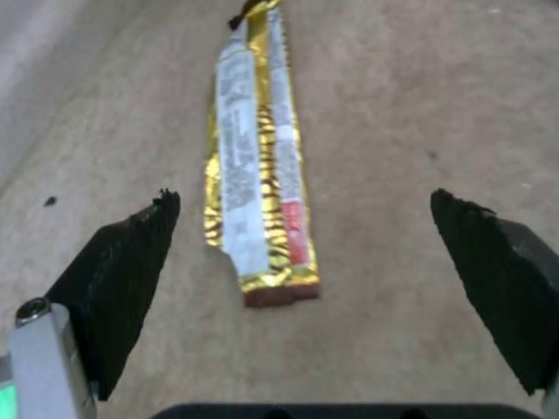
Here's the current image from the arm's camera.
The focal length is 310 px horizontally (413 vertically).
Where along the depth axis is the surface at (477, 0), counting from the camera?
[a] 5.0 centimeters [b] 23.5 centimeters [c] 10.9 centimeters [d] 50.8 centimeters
b
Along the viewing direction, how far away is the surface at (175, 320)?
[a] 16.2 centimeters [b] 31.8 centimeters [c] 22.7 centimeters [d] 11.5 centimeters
c
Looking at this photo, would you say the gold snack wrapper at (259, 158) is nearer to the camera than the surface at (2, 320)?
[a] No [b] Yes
b
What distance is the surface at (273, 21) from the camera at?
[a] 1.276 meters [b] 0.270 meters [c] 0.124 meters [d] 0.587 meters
b
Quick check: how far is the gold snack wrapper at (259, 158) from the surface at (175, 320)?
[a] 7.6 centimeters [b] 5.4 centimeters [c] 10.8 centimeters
c
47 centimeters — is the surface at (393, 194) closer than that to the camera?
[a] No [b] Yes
b
